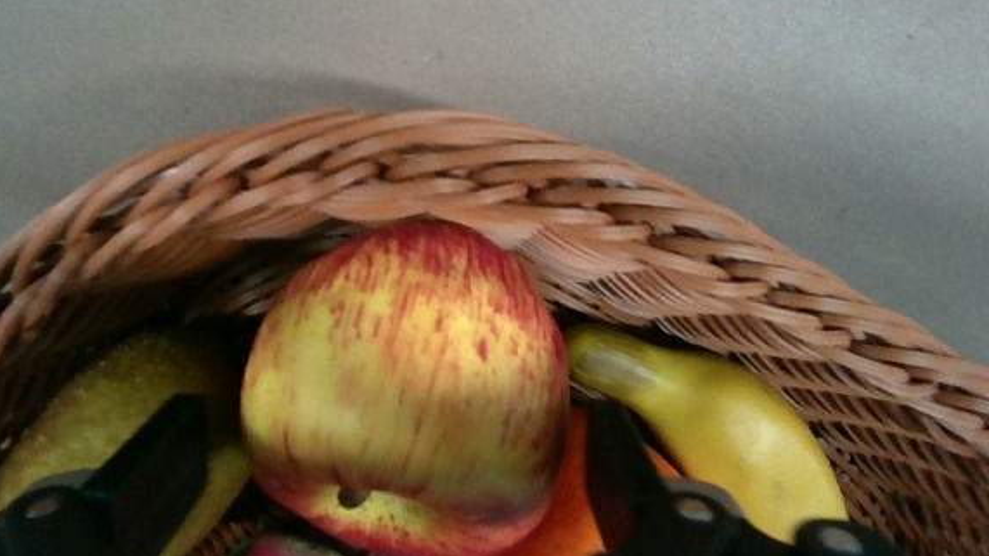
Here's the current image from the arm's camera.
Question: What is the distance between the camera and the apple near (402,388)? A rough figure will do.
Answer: 5 inches.

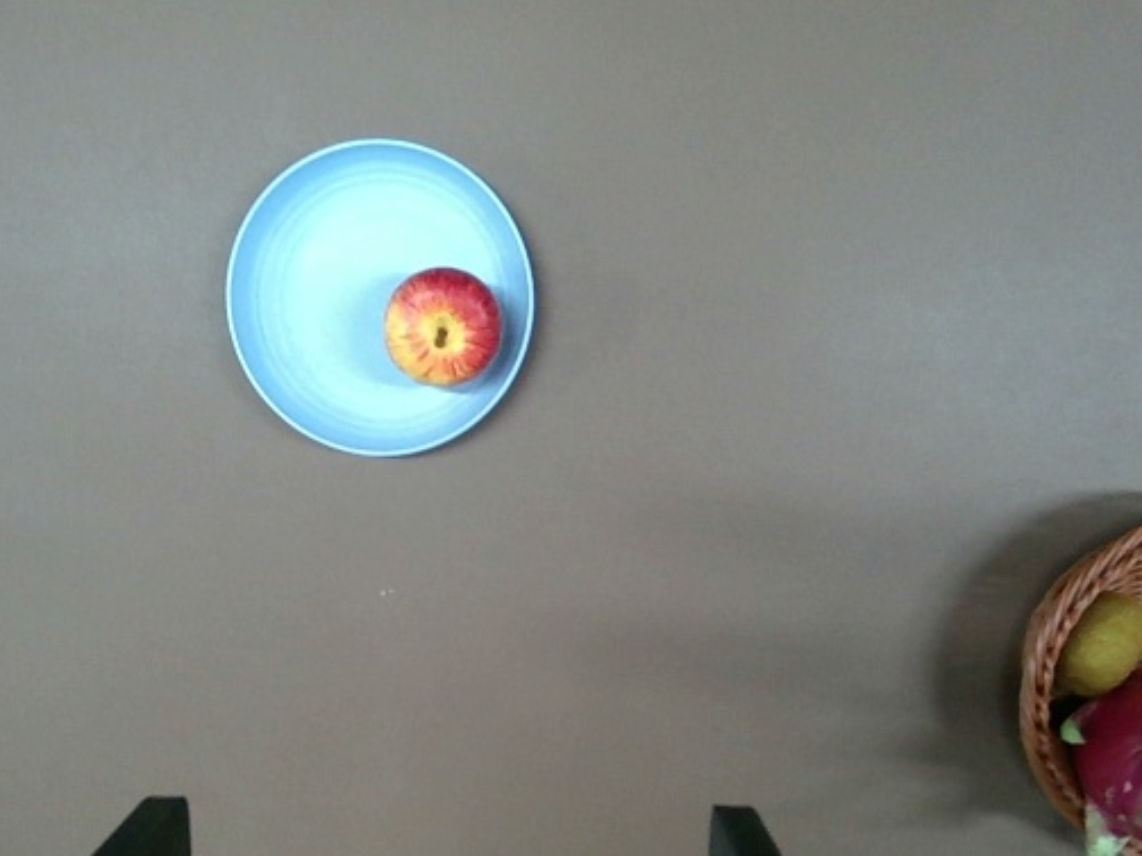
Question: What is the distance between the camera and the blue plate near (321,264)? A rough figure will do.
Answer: 23 inches.

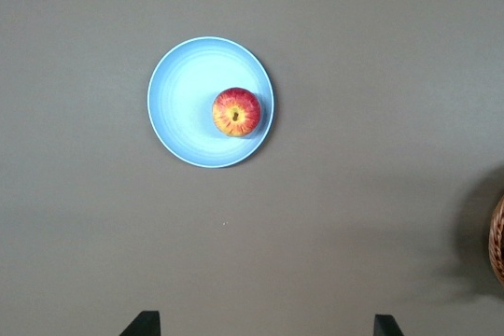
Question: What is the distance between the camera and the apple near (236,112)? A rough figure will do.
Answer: 21 inches.

